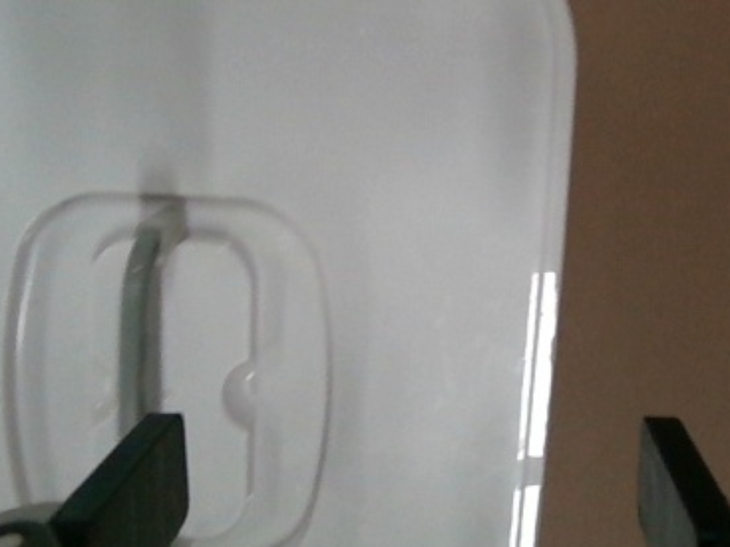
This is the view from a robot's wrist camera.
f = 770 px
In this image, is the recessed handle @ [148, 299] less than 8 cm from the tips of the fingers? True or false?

false

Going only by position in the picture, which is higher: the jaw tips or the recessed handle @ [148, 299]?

the recessed handle @ [148, 299]

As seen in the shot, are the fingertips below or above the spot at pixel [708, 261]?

below

